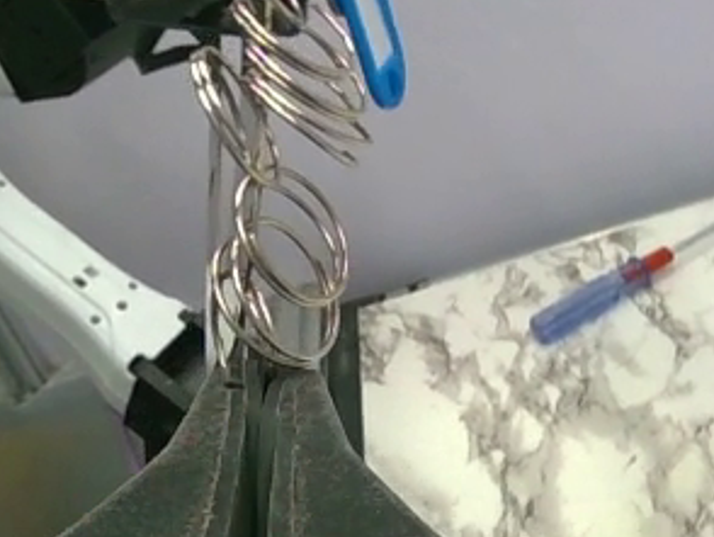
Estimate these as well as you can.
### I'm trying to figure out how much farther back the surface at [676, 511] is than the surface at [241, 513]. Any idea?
44.3cm

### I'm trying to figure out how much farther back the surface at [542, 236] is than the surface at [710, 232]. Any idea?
11.6cm

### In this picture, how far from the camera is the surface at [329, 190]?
83.7cm

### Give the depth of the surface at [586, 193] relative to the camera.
84.3cm

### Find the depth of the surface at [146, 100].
79.0cm

